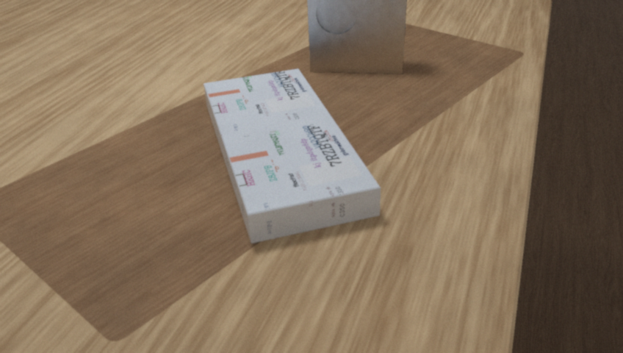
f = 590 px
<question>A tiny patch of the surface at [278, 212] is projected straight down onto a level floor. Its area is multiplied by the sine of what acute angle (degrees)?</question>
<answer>1°</answer>
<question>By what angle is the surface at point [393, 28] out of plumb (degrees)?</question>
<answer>0°</answer>
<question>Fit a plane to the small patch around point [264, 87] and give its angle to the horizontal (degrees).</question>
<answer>0°</answer>
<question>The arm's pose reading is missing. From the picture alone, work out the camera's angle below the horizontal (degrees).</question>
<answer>34°</answer>
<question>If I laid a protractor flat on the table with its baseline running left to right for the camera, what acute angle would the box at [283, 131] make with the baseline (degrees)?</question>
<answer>74°</answer>
